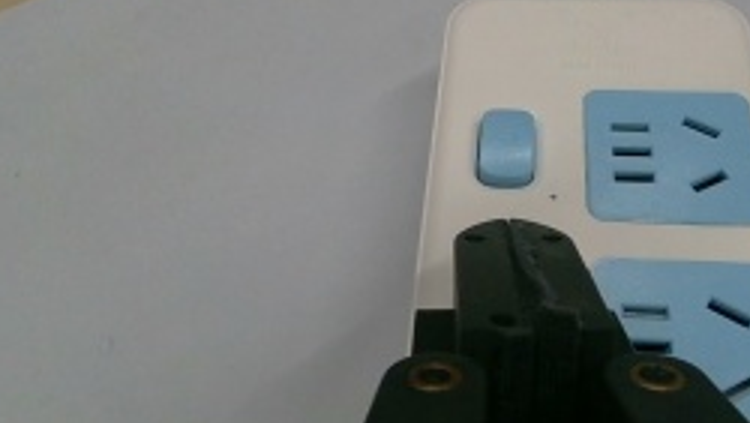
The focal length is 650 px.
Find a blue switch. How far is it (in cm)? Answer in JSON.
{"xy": [508, 130], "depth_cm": 13.2}
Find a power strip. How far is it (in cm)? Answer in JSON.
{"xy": [604, 139], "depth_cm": 13.2}
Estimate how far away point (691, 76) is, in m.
0.140
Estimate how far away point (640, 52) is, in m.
0.145
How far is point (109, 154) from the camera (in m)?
0.176
